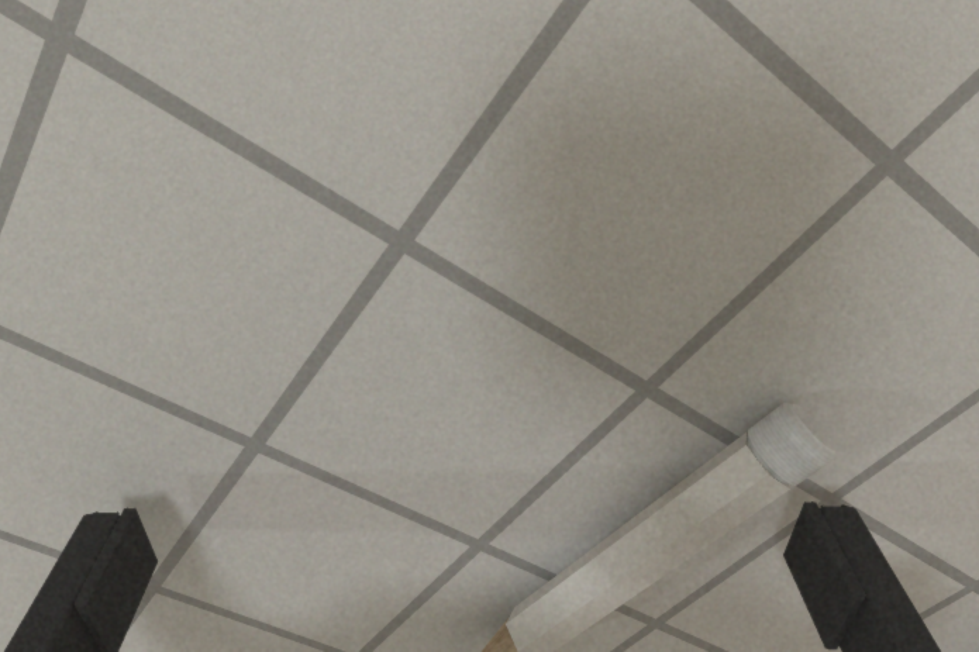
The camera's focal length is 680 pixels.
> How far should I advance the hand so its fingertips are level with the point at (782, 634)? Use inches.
0.3
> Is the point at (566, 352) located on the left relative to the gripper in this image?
No.
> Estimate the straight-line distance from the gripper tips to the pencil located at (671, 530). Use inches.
1.3
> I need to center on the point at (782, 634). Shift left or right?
right
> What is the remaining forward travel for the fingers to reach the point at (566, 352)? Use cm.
0.8
